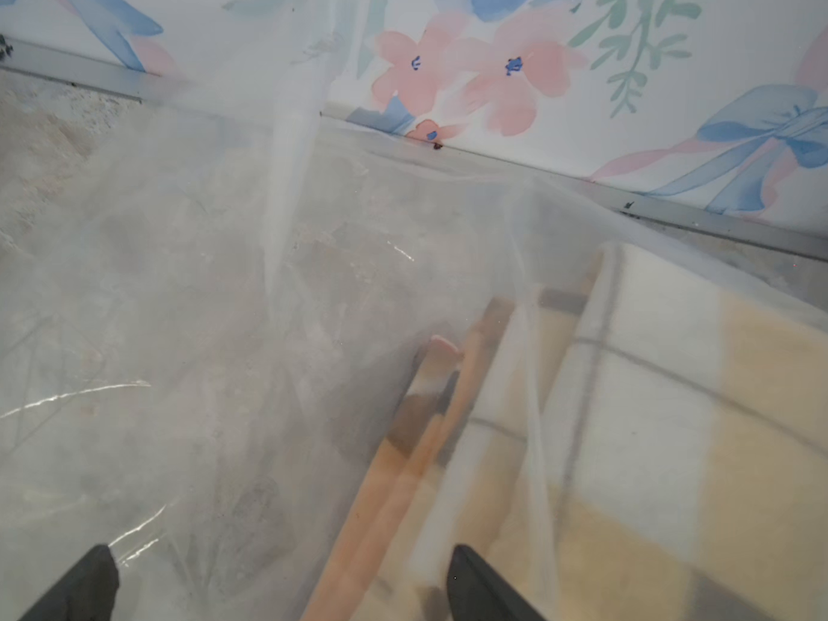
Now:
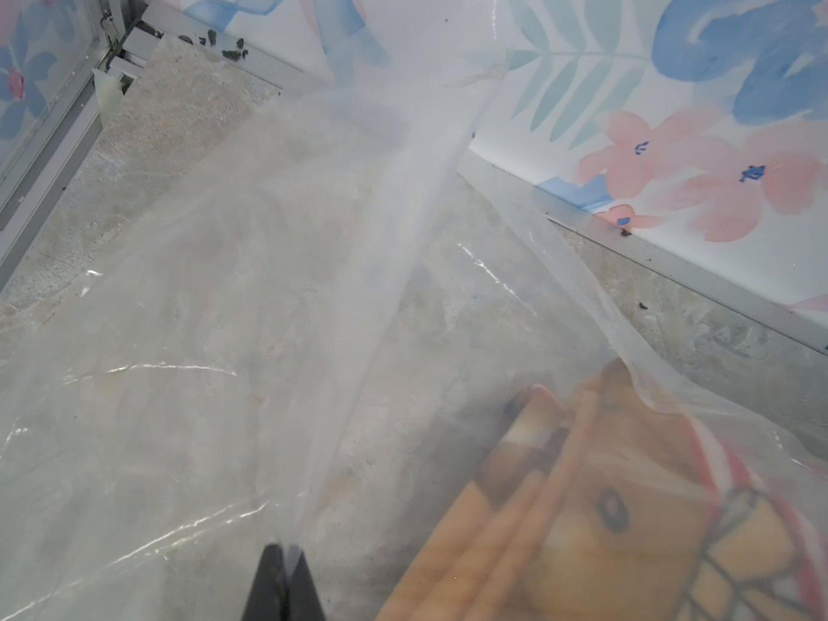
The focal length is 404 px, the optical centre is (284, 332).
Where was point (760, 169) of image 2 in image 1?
[518, 60]
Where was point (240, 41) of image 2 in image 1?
[0, 37]
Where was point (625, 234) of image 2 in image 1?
[438, 147]
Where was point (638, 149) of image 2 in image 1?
[414, 65]
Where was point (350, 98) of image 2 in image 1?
[131, 74]
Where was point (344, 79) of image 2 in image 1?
[120, 55]
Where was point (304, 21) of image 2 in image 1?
[55, 2]
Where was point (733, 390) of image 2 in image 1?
[546, 268]
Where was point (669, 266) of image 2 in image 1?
[480, 168]
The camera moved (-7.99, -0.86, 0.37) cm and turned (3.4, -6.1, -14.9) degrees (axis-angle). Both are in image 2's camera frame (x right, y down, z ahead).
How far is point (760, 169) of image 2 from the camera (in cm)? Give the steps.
Match in image 1: (518, 60)
Lens distortion: small, but non-square pixels can throw off triangulation
Depth by eye ≈ 25.8 cm
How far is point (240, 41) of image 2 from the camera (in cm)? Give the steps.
Match in image 1: (0, 37)
Lens distortion: small, but non-square pixels can throw off triangulation
Depth by eye ≈ 30.7 cm
